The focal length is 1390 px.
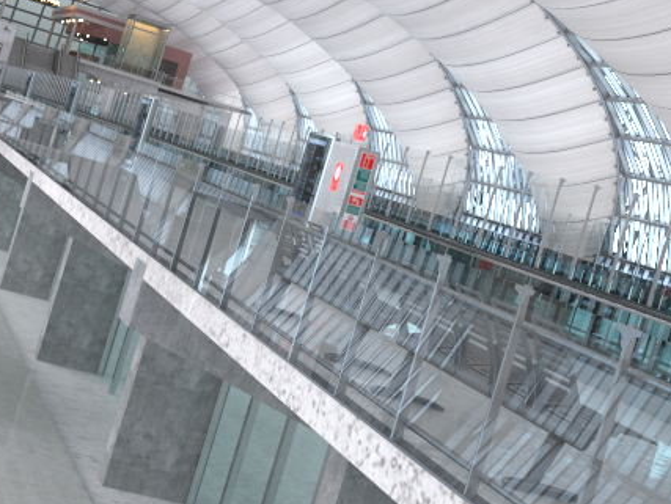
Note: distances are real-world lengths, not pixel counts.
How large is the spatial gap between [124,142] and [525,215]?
643 cm

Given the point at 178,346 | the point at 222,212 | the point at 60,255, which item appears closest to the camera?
the point at 222,212

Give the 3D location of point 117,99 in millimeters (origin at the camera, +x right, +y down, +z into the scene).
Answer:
(-8399, -5843, 52959)

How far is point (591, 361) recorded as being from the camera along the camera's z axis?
20.1 ft

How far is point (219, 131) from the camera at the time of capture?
3760 centimetres

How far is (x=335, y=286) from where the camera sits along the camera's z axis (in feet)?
30.0

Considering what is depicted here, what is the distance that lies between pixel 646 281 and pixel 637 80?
42161 millimetres

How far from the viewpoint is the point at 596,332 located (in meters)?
6.16

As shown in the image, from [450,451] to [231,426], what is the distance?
17.3 meters

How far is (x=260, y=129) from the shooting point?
34.0 metres

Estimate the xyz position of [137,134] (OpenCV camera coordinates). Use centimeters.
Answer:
(-486, -288, 3388)

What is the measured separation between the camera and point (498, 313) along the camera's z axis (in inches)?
276

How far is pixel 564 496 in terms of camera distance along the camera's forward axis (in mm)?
6077

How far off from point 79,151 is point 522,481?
14.3m

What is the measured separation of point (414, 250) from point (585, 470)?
95.0 inches

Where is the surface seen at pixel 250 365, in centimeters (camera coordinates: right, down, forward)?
(-63, 83, 1036)

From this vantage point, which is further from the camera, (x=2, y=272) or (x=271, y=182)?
(x=2, y=272)

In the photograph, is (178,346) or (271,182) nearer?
(178,346)

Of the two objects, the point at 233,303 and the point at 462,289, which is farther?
the point at 233,303

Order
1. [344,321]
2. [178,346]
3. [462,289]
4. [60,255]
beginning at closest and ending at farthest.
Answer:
[462,289]
[344,321]
[178,346]
[60,255]

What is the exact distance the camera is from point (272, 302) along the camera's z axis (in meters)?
10.2

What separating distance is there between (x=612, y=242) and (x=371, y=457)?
1074cm

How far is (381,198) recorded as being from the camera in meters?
25.7
